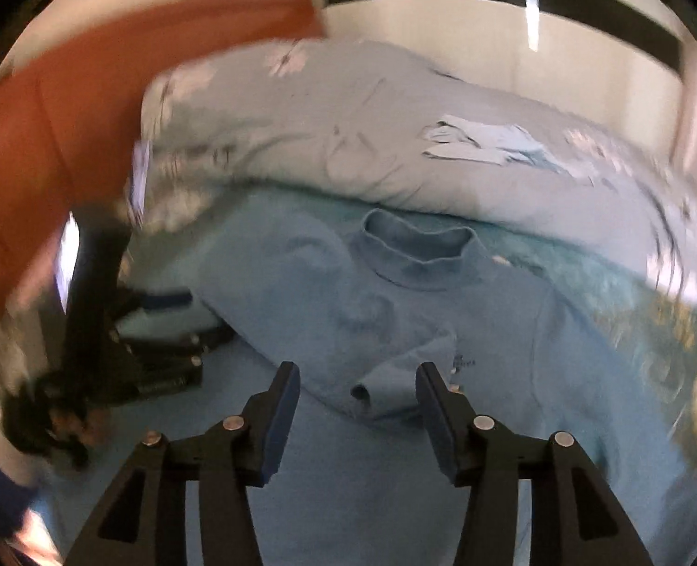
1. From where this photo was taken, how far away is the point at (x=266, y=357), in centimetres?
22.0
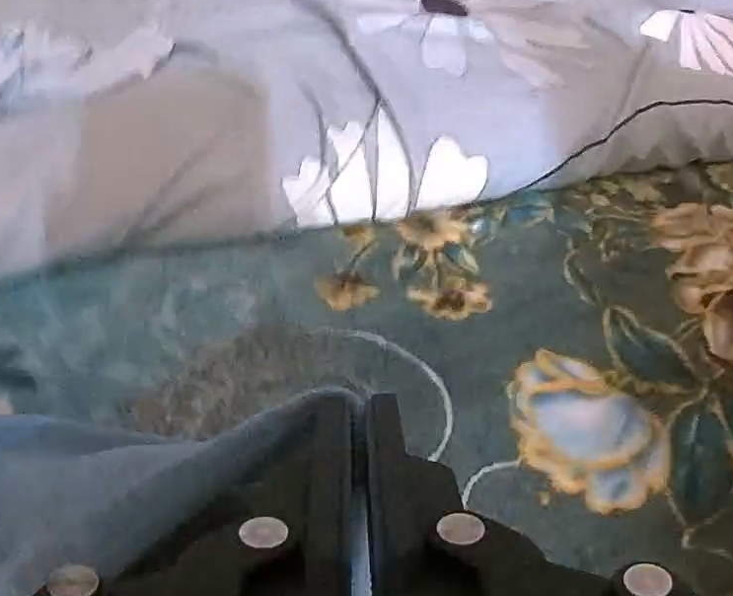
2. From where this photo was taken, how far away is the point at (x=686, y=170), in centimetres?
38.4
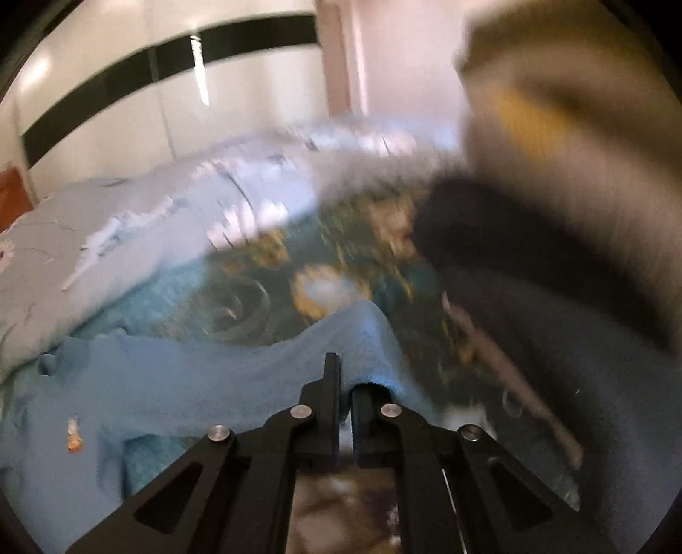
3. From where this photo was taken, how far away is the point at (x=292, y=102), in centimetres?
133.2
